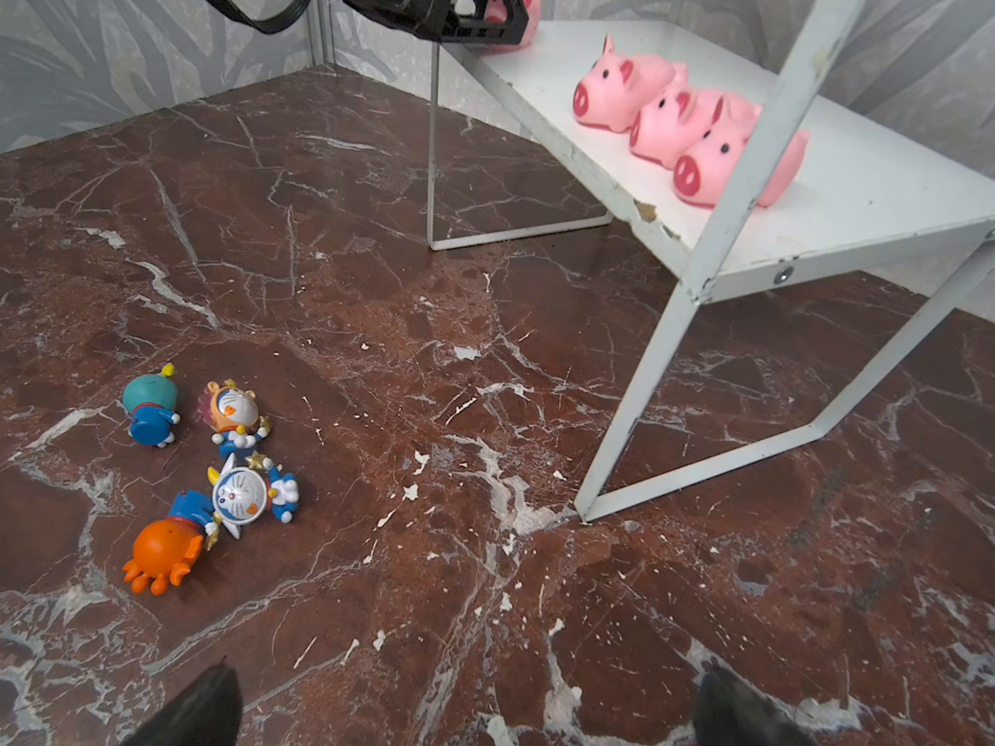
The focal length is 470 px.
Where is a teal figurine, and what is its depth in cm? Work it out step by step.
Position in the image: (150, 393)
Edges: (146, 375), (158, 446)
Apparent size = √((158 - 146)² + (446 - 375)²) = 72 px
Physical size ≈ 4.3 cm
Distance from the camera = focal length × physical size / apparent size = 470 × 4.3 / 72 = 28.1 cm
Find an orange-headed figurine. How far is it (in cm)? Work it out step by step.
Position in the image: (168, 544)
Edges: (148, 526), (193, 561)
Apparent size = √((193 - 148)² + (561 - 526)²) = 57 px
Physical size ≈ 2.8 cm
Distance from the camera = focal length × physical size / apparent size = 470 × 2.8 / 57 = 23.1 cm
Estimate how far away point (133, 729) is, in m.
0.206
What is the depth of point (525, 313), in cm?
40.4
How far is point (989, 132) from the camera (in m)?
0.419
